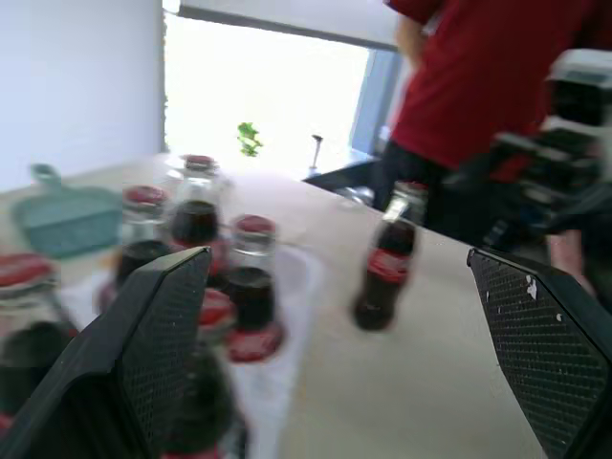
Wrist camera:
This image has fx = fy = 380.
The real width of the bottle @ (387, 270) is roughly 43 mm.
